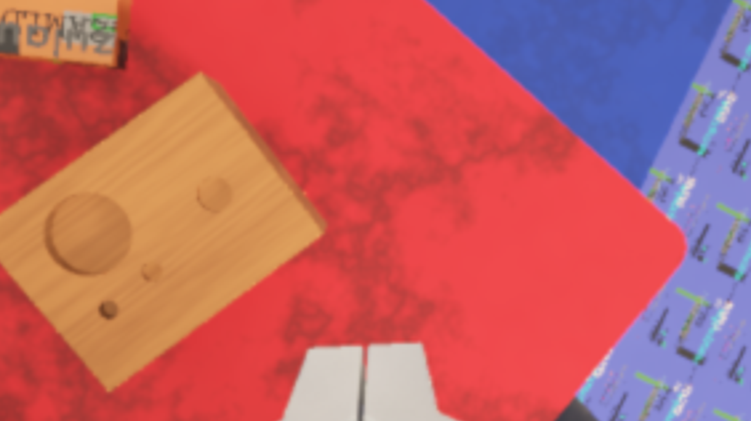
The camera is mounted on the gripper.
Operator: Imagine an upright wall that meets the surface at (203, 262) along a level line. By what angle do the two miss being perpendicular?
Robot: ~0 deg
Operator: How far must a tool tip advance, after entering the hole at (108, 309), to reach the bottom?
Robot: ~0.3 in
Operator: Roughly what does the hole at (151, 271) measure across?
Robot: ~0.4 in
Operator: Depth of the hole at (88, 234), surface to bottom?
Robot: ~0.3 in
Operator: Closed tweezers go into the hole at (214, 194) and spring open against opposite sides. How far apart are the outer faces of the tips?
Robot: ~0.6 in
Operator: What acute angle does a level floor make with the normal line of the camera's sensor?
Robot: ~85 deg
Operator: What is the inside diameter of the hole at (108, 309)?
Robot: ~0.3 in
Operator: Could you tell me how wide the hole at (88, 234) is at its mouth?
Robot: ~1.4 in
